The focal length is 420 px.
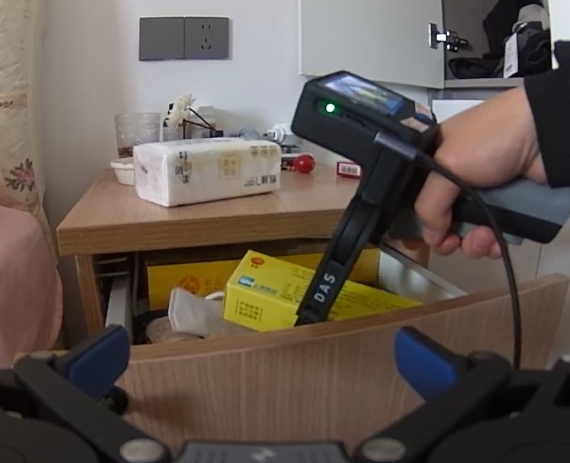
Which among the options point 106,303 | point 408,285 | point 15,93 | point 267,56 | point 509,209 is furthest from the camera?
point 267,56

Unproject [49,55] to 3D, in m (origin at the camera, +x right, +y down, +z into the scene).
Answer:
(-0.434, -0.330, 0.621)

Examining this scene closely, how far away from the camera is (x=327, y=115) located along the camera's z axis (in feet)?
0.714

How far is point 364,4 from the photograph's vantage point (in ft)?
2.496

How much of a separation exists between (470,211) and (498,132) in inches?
1.93

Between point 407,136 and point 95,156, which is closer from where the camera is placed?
point 407,136

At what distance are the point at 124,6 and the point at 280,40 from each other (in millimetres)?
312

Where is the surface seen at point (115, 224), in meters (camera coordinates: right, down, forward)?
(-0.139, -0.006, 0.319)

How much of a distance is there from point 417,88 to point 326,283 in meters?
0.780

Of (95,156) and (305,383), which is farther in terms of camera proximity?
(95,156)

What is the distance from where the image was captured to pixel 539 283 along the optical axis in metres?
0.275

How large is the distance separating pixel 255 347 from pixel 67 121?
66.0cm

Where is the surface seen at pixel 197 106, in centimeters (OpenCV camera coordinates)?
(-16.4, -23.7, 74.2)

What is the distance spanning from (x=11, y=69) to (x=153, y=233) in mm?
454

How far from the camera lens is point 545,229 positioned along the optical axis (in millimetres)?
205

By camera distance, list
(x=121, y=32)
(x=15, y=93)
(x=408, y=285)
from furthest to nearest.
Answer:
(x=121, y=32) → (x=15, y=93) → (x=408, y=285)

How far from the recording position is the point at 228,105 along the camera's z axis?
76.1cm

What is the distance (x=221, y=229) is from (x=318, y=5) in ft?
1.998

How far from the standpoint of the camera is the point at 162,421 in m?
0.195

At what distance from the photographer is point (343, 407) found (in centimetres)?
23.1

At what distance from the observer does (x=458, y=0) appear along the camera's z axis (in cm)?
81.4

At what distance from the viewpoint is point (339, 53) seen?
77.8cm

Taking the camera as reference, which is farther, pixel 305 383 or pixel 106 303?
pixel 106 303
